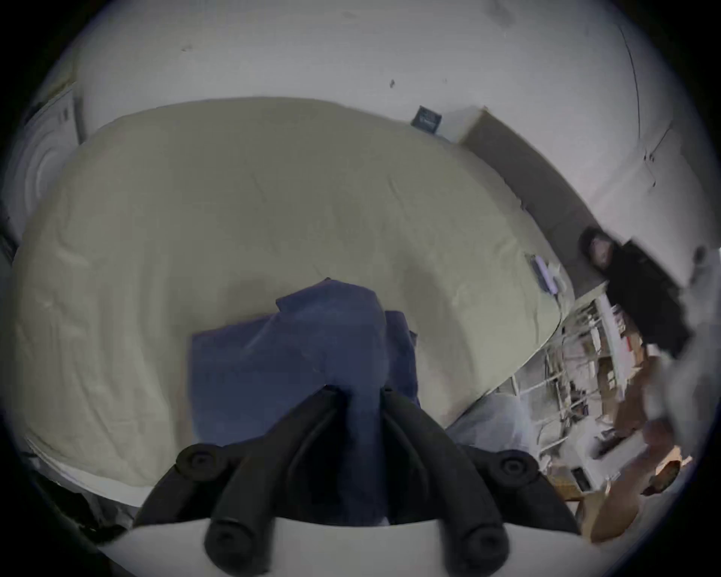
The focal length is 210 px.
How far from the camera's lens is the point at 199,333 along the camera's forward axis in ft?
0.563

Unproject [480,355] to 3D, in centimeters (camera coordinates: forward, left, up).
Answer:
(30.2, -19.5, -10.7)

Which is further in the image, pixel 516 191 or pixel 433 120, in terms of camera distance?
pixel 433 120

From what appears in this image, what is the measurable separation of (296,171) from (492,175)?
3.206 feet

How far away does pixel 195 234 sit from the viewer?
8.40 inches

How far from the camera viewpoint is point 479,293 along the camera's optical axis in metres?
0.367

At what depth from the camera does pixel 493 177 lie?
2.683 ft

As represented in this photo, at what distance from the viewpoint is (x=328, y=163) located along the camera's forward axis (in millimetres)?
378

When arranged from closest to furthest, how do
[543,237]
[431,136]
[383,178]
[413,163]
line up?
[383,178] < [413,163] < [543,237] < [431,136]

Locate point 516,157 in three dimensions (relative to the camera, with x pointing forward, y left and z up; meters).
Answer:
(0.751, -0.789, 0.672)

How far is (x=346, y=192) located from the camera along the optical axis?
351 millimetres

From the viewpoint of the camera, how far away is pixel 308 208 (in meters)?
0.301

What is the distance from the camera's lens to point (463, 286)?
355mm

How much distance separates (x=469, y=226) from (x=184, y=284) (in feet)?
1.850

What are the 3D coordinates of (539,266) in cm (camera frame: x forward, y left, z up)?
(57.6, -62.8, 8.1)

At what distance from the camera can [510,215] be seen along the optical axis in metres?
0.660

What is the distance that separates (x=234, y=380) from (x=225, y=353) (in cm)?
2.7

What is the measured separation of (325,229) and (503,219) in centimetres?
63.9

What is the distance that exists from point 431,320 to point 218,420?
282mm

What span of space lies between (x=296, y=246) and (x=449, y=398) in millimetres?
285

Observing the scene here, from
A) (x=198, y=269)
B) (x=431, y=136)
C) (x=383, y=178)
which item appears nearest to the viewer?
(x=198, y=269)

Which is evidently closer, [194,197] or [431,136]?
[194,197]

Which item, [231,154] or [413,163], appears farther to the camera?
[413,163]
